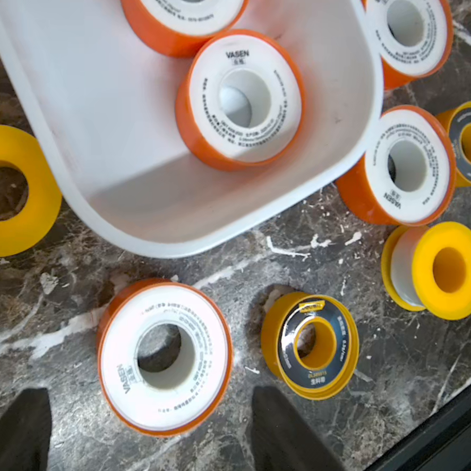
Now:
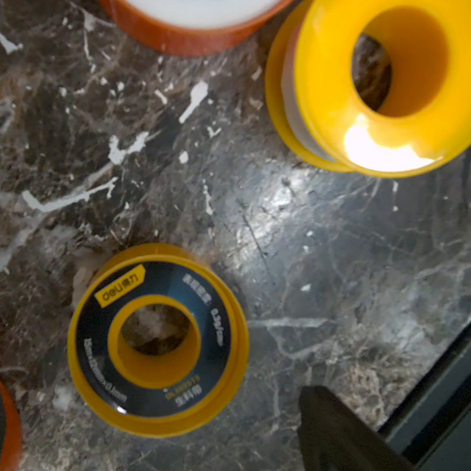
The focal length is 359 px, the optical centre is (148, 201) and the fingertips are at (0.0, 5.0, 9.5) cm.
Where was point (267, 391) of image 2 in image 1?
[333, 408]
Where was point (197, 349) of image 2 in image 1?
[331, 357]
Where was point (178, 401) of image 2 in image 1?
[312, 381]
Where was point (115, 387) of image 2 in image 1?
[288, 358]
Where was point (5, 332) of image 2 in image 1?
[225, 303]
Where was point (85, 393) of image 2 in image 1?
[270, 354]
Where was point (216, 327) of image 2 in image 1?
[342, 350]
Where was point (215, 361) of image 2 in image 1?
[335, 368]
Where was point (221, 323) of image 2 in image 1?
[345, 349]
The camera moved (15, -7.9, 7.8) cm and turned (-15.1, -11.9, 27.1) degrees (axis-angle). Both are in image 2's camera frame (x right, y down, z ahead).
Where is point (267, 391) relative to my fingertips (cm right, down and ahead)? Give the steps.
Same point in image 1: (333, 408)
Lens distortion: small
Without the rotation = (333, 408) rotated by (15.1, 11.9, -27.1) degrees = (479, 194)
Disparity in x = 479 - 267 = 212 px
Pixels from centre = 479 - 148 = 331 px
Depth = (focal length · move right - pixels from centre · move ahead) / disparity = (359 · 15 - 331 · 7.8) / 212 = (5385 - 2581.8) / 212 = 2803.2 / 212 = 13.2 cm
Right of the camera ≈ 4.4 cm
Down from the camera ≈ 6.6 cm
From the fingertips = (right, down, depth) - fingertips = (4.4, 6.6, 13.2) - (0.0, 5.0, 9.5) = (4.4, 1.6, 3.7) cm
Between the fingers? no
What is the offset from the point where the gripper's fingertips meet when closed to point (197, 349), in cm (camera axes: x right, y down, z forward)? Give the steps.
Same point in image 1: (331, 357)
Lens distortion: small
Without the rotation = (331, 357) rotated by (15.1, 11.9, -27.1) degrees = (461, 146)
Disparity in x = 461 - 197 = 264 px
Pixels from centre = 461 - 148 = 313 px
Depth = (focal length · move right - pixels from centre · move ahead) / disparity = (359 · 15 - 313 · 7.8) / 264 = (5385 - 2441.4) / 264 = 2943.6 / 264 = 11.2 cm
Right of the camera ≈ 1.5 cm
Down from the camera ≈ 4.3 cm
From the fingertips = (right, down, depth) - fingertips = (1.5, 4.3, 11.2) - (0.0, 5.0, 9.5) = (1.5, -0.7, 1.7) cm
Between the fingers? no
